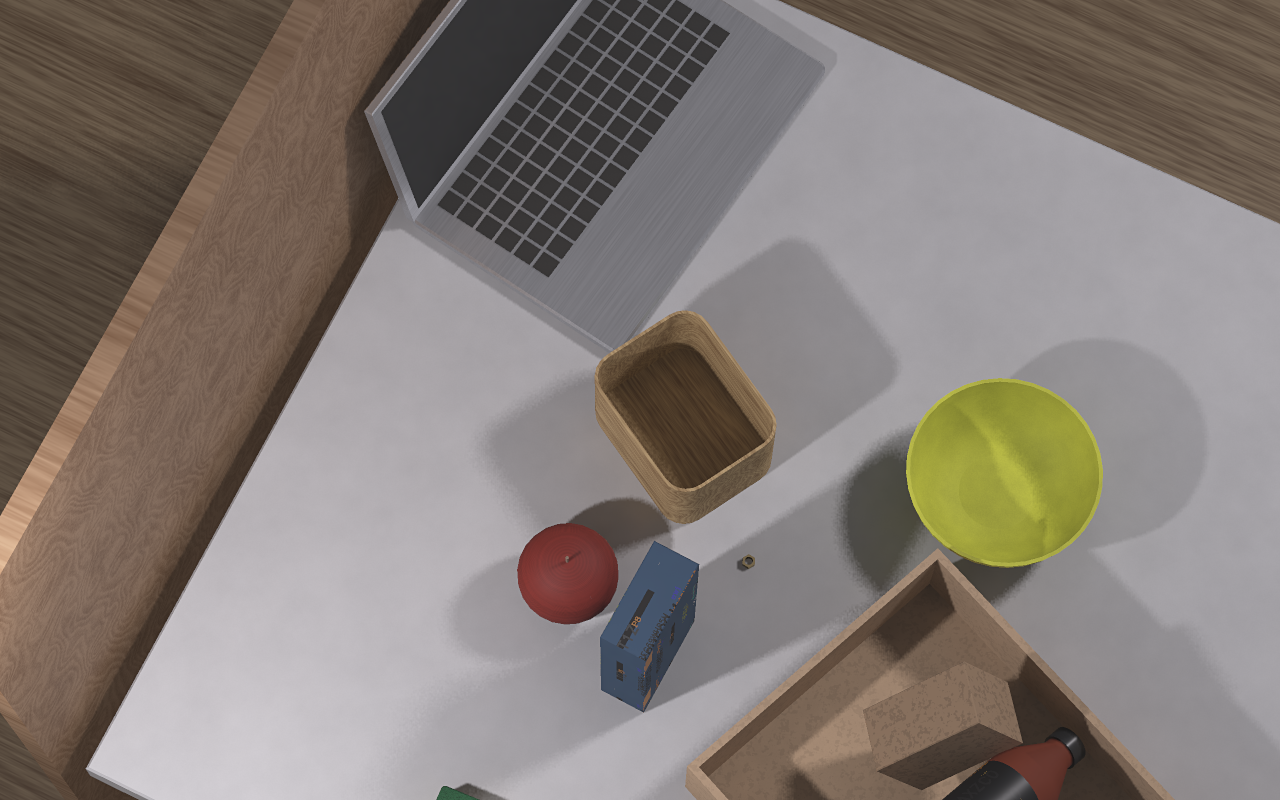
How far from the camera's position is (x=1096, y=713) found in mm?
2726

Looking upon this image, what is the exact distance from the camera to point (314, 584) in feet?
9.036

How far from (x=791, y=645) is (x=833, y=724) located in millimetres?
72

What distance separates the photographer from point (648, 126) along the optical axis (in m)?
2.865

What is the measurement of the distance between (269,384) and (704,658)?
16.50 inches

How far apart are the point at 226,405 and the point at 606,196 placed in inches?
14.41

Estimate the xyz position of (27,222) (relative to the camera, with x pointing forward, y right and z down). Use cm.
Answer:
(357.1, -62.9, -18.2)

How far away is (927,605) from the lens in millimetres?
2749

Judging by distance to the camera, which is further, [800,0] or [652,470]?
[800,0]

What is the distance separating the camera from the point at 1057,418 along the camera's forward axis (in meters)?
2.761

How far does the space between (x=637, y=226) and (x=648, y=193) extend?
3.0 cm

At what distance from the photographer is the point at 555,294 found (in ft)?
9.249

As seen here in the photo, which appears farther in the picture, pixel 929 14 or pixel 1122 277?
pixel 929 14

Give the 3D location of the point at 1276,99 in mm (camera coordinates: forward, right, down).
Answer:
(3623, 664, -313)

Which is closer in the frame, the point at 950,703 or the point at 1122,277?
the point at 950,703

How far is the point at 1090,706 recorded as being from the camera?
8.948 feet

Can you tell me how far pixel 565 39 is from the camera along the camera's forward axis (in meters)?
2.889
